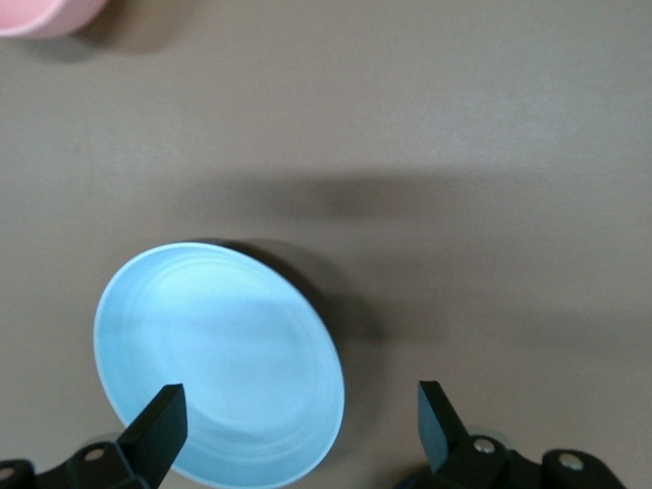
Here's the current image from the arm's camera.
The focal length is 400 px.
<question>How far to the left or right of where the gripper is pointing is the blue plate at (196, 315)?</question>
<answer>Left 90 mm.</answer>
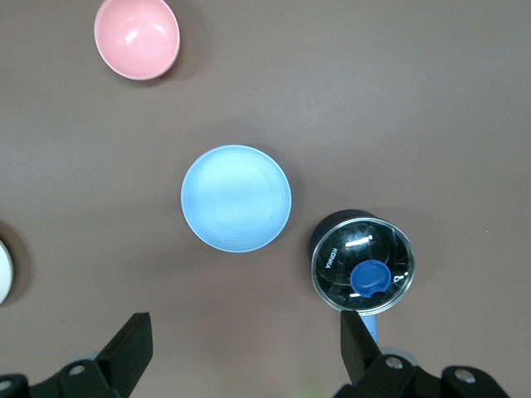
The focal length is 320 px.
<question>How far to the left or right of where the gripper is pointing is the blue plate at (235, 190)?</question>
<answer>Left 45 mm.</answer>
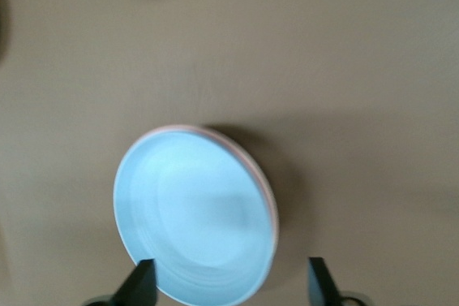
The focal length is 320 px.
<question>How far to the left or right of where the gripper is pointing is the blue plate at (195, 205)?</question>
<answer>Left 48 mm.</answer>
